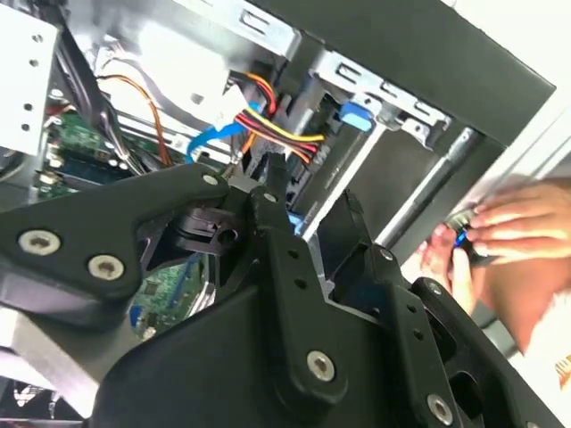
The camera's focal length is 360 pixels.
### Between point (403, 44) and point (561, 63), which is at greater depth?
point (561, 63)

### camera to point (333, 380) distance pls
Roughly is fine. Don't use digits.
sixty-one millimetres

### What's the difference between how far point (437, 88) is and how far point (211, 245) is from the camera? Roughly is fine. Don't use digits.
fifty-five millimetres

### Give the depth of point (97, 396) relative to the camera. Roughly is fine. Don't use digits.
fifty-two millimetres

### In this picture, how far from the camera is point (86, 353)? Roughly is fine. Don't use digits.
sixty-one millimetres

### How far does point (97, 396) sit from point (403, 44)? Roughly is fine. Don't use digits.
one hundred sixty-two millimetres

